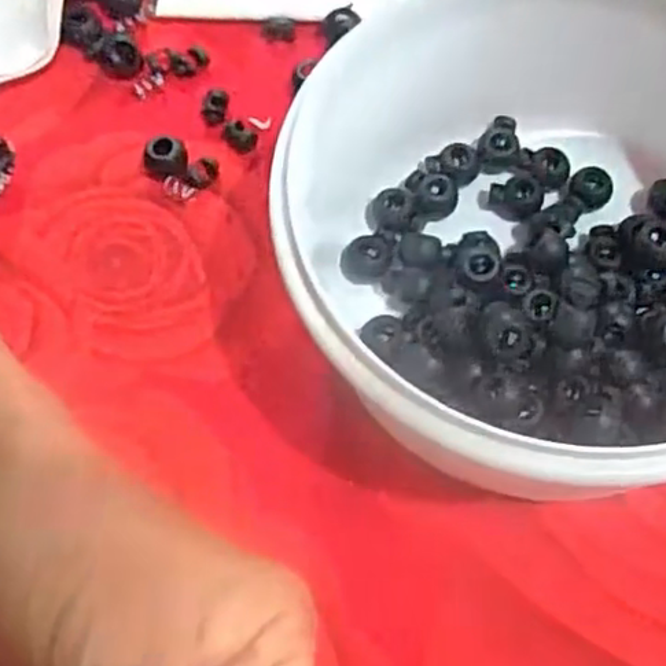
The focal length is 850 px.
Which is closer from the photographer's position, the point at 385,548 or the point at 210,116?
the point at 385,548

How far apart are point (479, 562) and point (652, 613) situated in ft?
0.178

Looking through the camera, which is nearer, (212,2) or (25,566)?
(25,566)

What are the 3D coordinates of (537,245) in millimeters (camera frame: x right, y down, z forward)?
(69, -30, 281)

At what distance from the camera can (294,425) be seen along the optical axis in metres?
0.284

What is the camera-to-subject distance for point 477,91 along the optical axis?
297mm

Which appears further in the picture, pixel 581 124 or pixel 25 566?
pixel 581 124

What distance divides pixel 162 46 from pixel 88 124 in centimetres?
4.3

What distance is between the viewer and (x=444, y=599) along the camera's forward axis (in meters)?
0.257

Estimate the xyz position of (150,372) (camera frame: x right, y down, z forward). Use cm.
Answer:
(-6.0, 1.3, 29.3)

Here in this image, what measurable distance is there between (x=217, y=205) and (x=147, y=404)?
79 millimetres

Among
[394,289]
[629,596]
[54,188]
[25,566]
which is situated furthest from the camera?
[54,188]

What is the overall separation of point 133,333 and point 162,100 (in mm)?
100

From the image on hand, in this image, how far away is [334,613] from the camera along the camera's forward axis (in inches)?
10.23

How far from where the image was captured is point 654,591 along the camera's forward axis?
0.251 m

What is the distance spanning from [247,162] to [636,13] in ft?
0.488

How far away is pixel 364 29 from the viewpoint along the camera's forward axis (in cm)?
25.4

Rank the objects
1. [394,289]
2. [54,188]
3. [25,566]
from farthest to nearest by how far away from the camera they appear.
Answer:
[54,188], [394,289], [25,566]

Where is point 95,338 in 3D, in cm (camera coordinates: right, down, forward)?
(-7.9, 0.2, 29.6)

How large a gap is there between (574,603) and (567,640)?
11mm

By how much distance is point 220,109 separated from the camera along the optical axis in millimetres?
331

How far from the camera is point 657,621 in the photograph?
0.812 ft

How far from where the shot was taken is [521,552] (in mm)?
258
